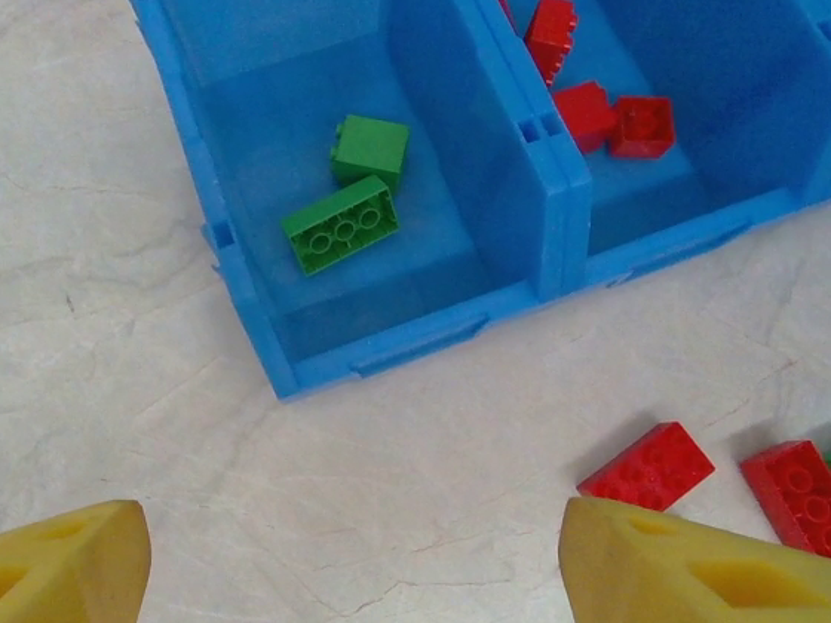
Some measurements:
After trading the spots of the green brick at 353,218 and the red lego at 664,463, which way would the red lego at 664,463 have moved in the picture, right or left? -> left
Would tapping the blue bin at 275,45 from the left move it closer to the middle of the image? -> yes
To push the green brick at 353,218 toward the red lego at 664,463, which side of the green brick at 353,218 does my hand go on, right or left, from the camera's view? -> left
